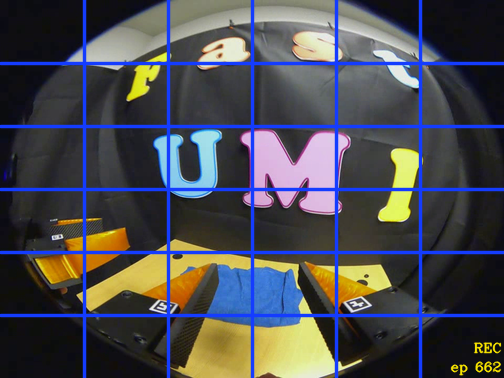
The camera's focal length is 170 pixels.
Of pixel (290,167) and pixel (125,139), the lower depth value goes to pixel (290,167).
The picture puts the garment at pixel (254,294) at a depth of 487 mm.
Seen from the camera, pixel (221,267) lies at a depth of 652 mm.
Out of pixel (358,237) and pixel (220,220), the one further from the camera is pixel (220,220).
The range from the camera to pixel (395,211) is 455 mm.
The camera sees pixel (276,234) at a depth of 640 mm.
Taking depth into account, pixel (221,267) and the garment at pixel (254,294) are 221 mm apart.
